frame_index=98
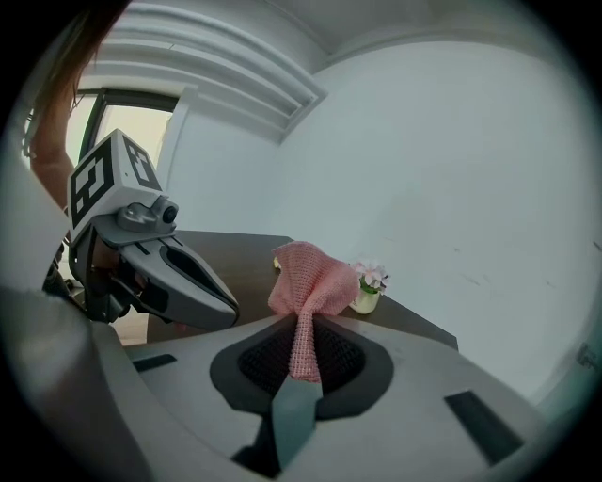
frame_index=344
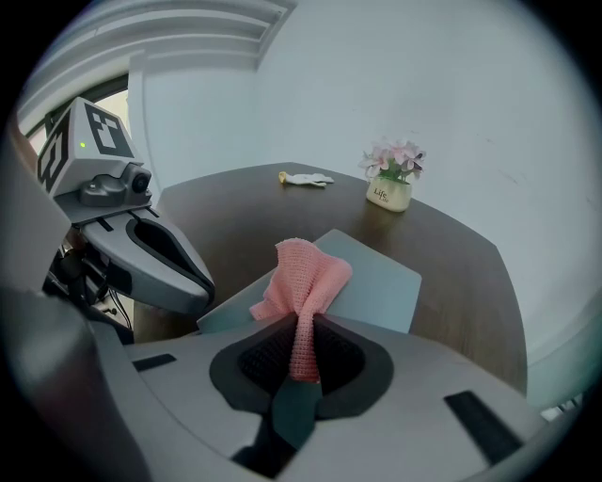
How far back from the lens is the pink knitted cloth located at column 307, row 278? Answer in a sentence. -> The pink knitted cloth located at column 307, row 278 appears at a camera distance of 0.12 metres.
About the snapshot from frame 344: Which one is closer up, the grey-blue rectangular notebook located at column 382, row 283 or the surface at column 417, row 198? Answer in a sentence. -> Out of the grey-blue rectangular notebook located at column 382, row 283 and the surface at column 417, row 198, closest to the camera is the grey-blue rectangular notebook located at column 382, row 283.
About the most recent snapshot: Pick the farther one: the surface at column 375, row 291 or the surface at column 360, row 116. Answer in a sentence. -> Ranking the surface at column 375, row 291 and the surface at column 360, row 116 by depth, the farther comes out as the surface at column 360, row 116.
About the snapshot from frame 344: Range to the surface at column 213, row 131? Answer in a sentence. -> The distance from the camera to the surface at column 213, row 131 is 0.86 metres.
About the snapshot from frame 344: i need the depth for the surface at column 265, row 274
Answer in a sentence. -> The surface at column 265, row 274 is at a depth of 0.18 metres.
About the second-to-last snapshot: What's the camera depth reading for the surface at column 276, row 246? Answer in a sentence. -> In camera coordinates, the surface at column 276, row 246 has a depth of 0.89 metres.
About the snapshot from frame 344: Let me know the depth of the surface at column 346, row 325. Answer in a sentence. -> The z-distance from the camera to the surface at column 346, row 325 is 0.08 metres.
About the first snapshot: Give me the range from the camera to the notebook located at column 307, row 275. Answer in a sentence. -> Measured from the camera, the notebook located at column 307, row 275 is 0.12 metres away.
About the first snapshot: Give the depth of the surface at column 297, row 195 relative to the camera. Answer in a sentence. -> Relative to the camera, the surface at column 297, row 195 sits at a depth of 1.14 metres.
